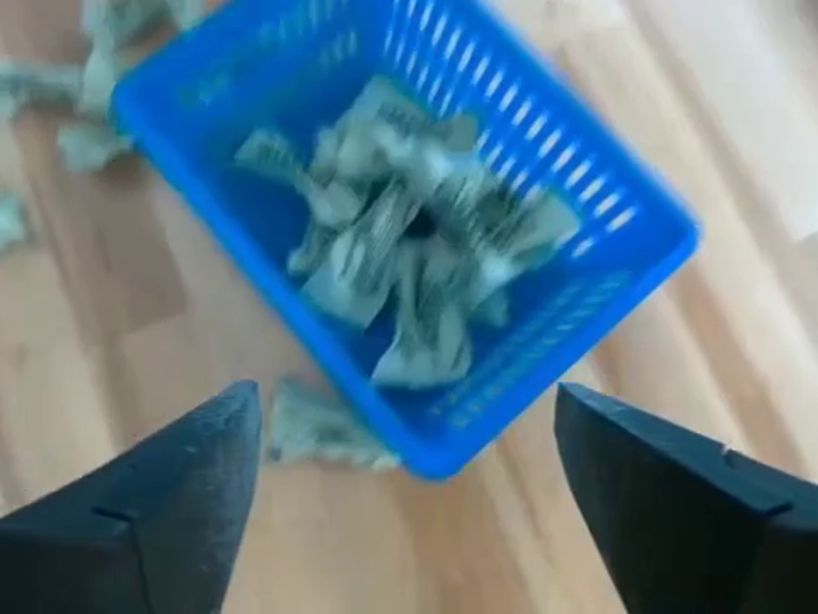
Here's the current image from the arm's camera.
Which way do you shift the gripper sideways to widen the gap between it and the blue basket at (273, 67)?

Right.

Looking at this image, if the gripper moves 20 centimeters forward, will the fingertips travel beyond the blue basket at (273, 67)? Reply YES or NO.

YES.

